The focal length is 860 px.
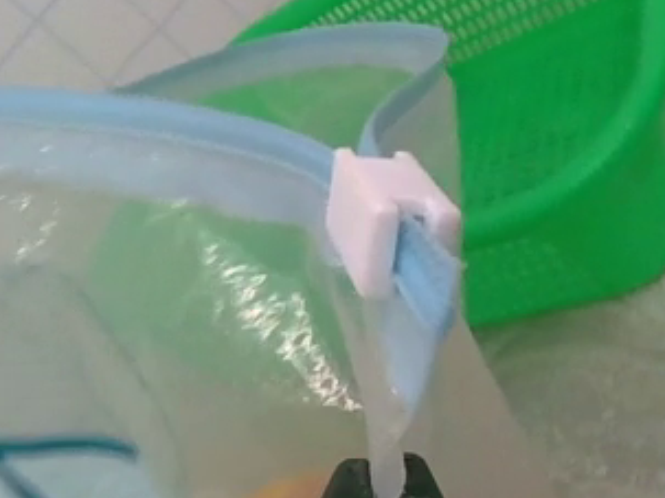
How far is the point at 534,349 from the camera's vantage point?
379 millimetres

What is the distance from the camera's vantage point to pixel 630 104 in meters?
0.28

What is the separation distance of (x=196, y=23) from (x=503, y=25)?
1.175 feet

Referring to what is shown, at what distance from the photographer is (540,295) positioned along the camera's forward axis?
361mm

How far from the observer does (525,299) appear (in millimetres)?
364

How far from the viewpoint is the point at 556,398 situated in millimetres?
355

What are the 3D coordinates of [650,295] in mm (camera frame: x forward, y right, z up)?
(351, 132, -19)

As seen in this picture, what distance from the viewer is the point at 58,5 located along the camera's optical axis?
70.0 centimetres

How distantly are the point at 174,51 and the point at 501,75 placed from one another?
1.157ft

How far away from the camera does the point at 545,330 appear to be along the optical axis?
38.1 cm

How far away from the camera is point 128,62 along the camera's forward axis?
73.7 centimetres

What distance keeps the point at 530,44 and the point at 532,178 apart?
11.0 cm

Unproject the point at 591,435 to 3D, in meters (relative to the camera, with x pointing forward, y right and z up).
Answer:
(0.333, 0.101, -0.072)

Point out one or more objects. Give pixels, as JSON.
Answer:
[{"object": "light blue zipper", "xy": [113, 121]}, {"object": "bag", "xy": [165, 270]}]
